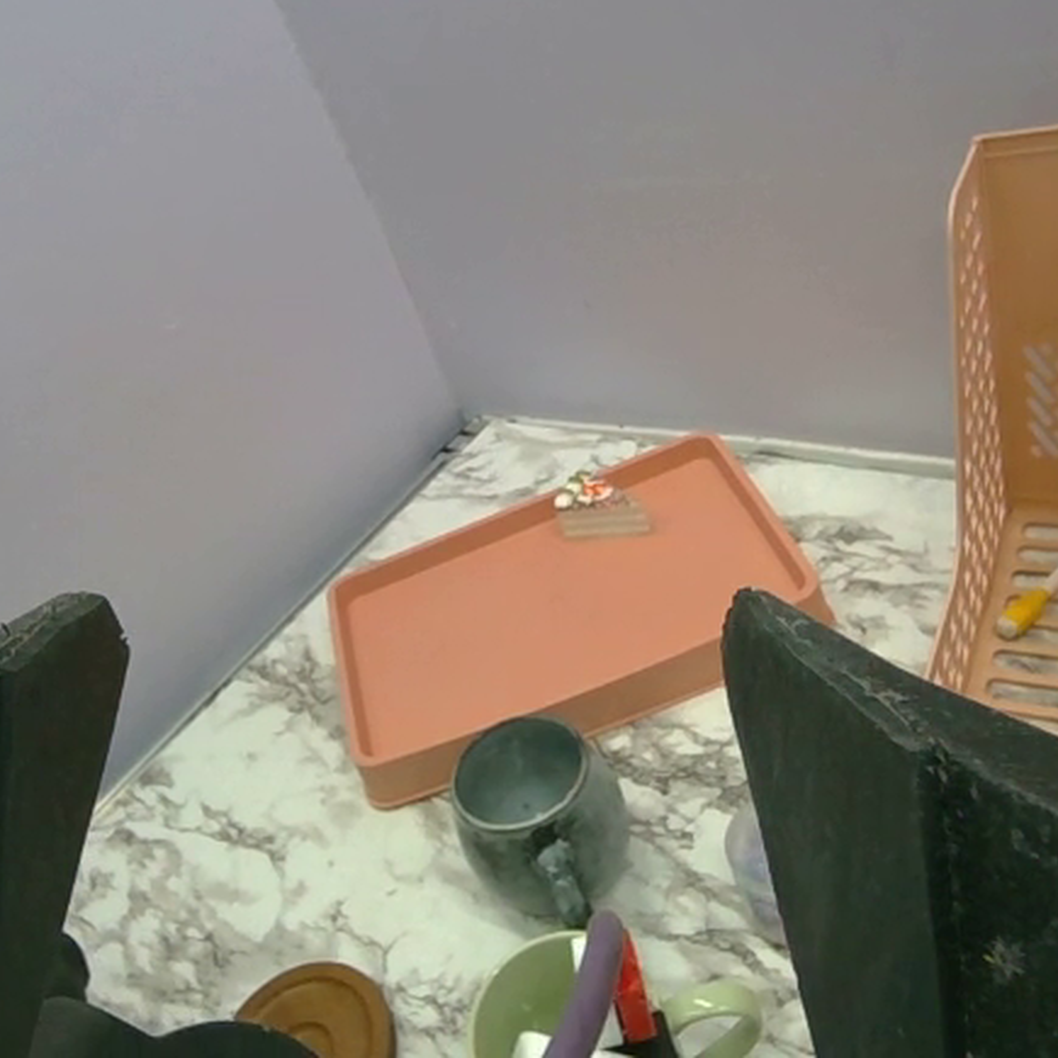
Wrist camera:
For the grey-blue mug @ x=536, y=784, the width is 11 centimetres.
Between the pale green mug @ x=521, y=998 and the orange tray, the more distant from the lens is the orange tray.
